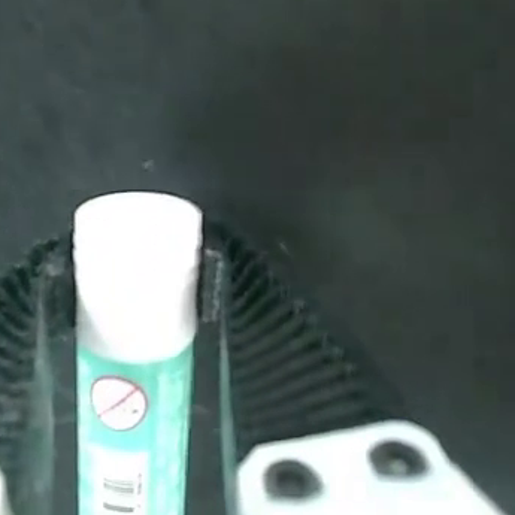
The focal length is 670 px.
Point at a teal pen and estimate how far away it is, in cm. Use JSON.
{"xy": [135, 393], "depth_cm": 12.4}
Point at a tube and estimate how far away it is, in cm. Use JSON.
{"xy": [138, 254], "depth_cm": 11.8}
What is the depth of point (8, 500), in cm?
7.6
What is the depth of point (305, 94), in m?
0.14
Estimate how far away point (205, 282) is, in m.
0.12
